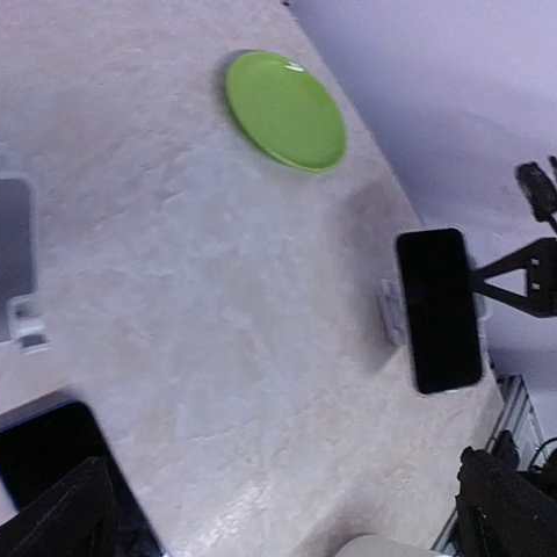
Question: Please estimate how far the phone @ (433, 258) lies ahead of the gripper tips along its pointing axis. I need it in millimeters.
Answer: roughly 263 mm

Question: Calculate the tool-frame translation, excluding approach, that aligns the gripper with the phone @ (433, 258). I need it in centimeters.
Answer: 13.8 cm to the right / 5.1 cm down

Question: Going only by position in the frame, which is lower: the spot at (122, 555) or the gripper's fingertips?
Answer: the spot at (122, 555)

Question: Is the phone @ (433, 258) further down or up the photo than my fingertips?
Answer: up

